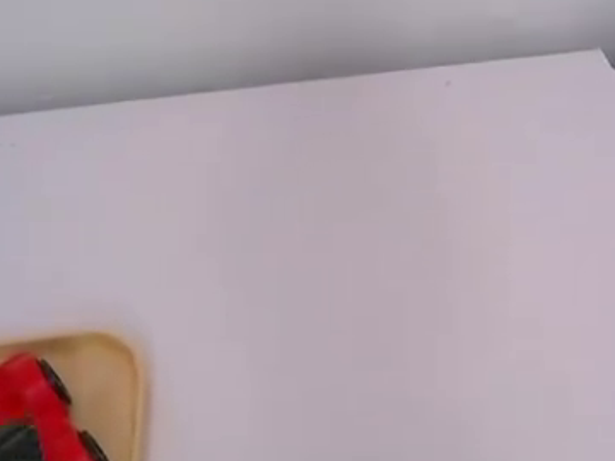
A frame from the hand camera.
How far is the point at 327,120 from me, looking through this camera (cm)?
46.9 cm
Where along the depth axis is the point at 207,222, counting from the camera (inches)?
16.6 in
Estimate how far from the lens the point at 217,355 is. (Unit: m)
0.364 m
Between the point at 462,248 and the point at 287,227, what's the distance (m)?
0.106 m
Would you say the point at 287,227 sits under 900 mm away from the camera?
yes
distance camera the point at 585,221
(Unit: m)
0.392 m
